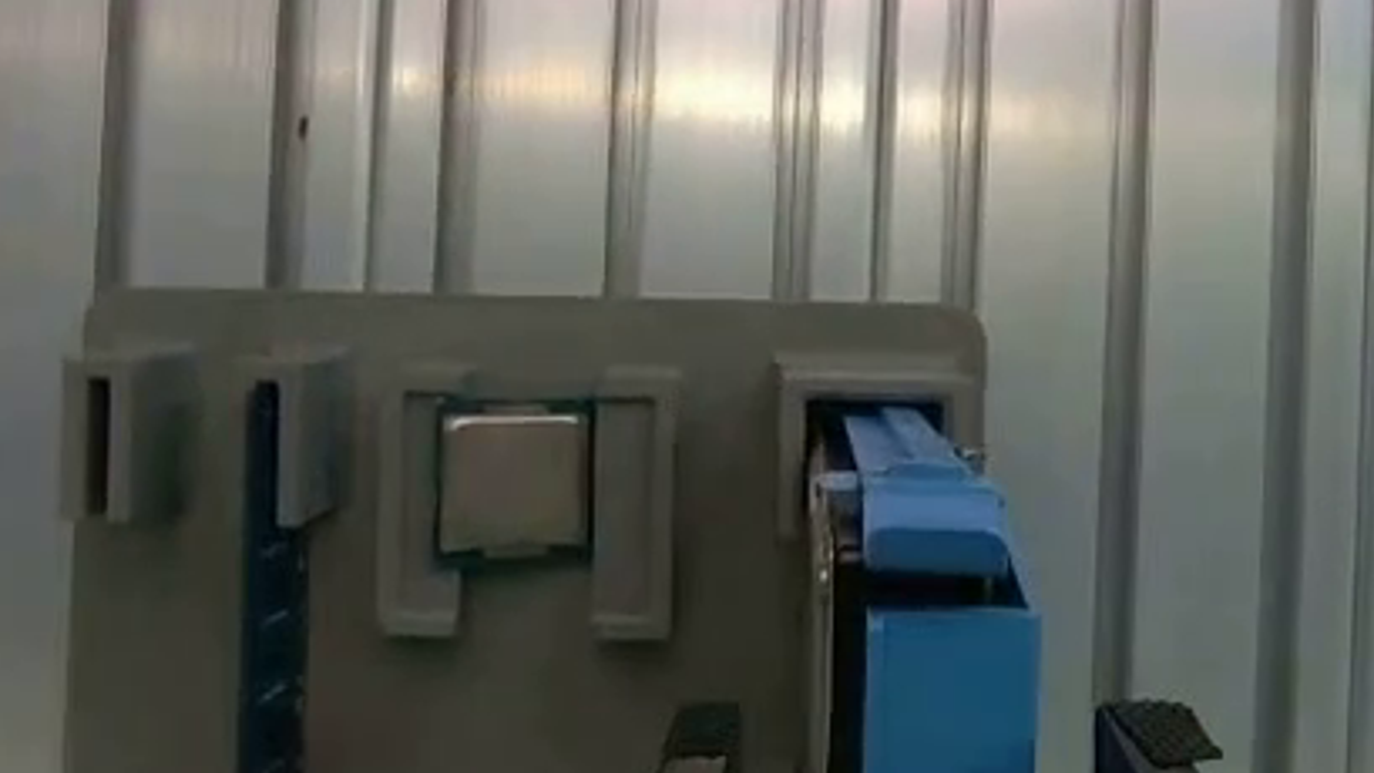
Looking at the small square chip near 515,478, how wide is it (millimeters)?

33 millimeters

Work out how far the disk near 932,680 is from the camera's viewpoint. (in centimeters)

15.6 centimeters

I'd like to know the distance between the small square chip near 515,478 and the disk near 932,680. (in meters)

0.163 meters

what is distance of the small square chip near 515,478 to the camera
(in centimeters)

29.6 centimeters

